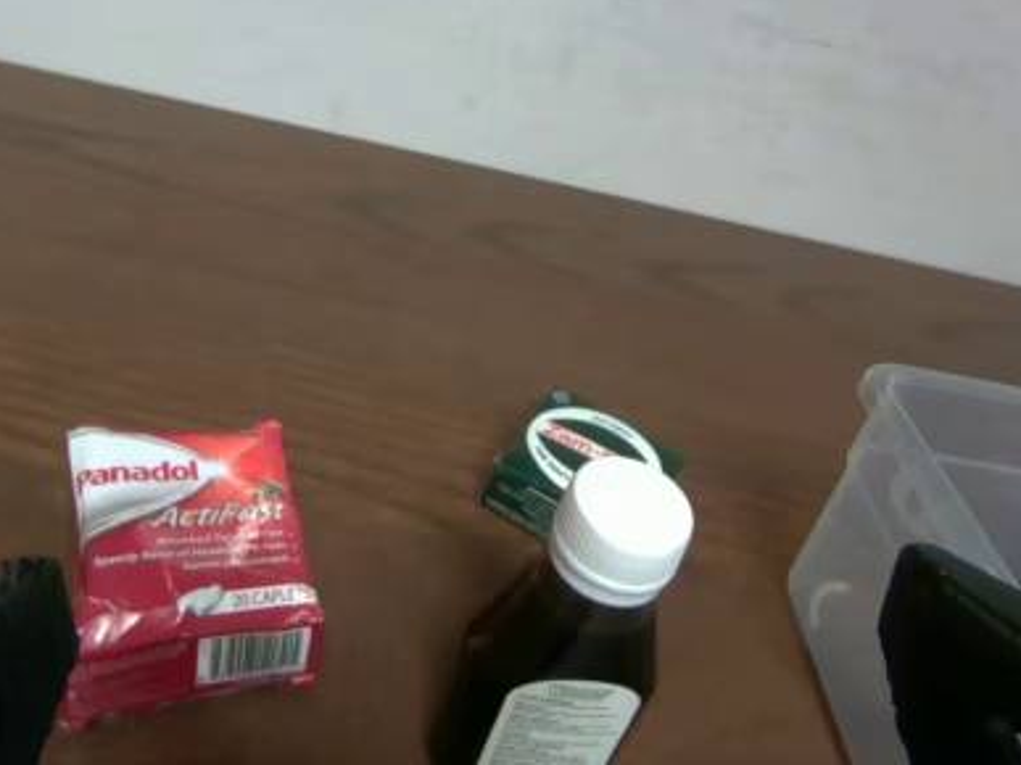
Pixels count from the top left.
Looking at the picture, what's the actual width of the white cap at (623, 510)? That'd be about 2.9 cm.
